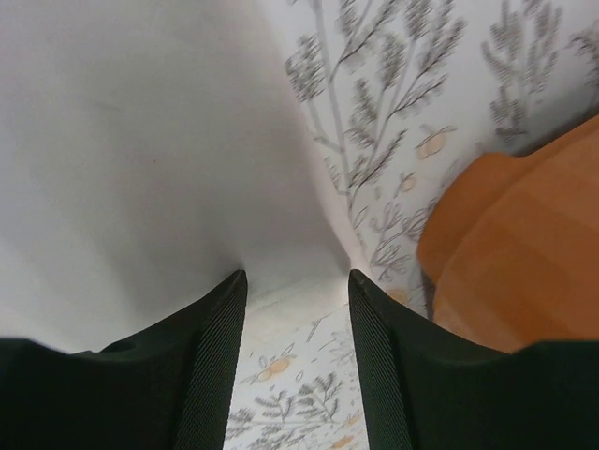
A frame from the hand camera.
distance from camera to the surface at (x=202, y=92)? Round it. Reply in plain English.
The z-distance from the camera to the surface at (x=202, y=92) is 10 centimeters.

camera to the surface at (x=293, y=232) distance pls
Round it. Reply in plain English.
Measured from the camera, the surface at (x=293, y=232) is 15 centimeters away.

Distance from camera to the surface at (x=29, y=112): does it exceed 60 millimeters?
yes

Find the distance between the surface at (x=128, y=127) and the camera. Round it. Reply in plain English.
The surface at (x=128, y=127) sits 10 centimeters from the camera.

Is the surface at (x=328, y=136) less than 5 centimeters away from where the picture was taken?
no

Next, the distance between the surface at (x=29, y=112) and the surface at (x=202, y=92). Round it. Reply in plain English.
From the surface at (x=29, y=112) to the surface at (x=202, y=92) it is 4 centimeters.

